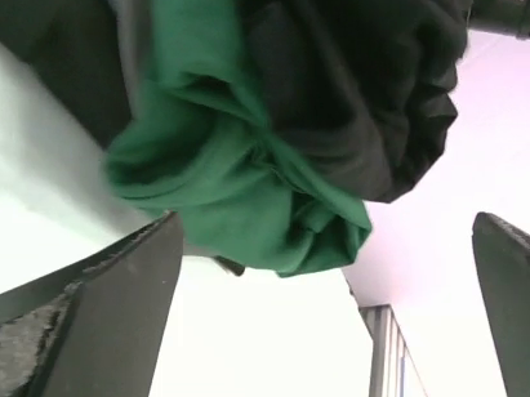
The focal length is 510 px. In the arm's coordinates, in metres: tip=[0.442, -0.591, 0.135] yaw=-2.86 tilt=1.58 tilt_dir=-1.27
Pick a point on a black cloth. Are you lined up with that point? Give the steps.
Black cloth: pixel (355, 25)
Spot straight below the gripper: (39, 292)
Gap right in the image ~ -0.010 m, after correcting for the viewing angle (in raw pixels, the point is right of the landing spot)
Gap up in the image ~ 0.080 m
Image right, in the arm's axes = (cos(yaw), sin(yaw)) = (cos(-2.86), sin(-2.86)) = (-0.961, -0.278)
Image up, in the arm's axes = (-sin(yaw), cos(yaw)) = (0.278, -0.961)
Move = gap right * image right + gap up * image up = -0.010 * (-0.961, -0.278) + 0.080 * (0.278, -0.961) = (0.032, -0.074) m
New position = tip + move = (0.442, -0.591) + (0.032, -0.074) = (0.474, -0.665) m
Distance to move = sqrt(0.032**2 + (-0.074)**2) = 0.081 m
Lined up (within 0.02 m)? 0.081 >= 0.02, so no
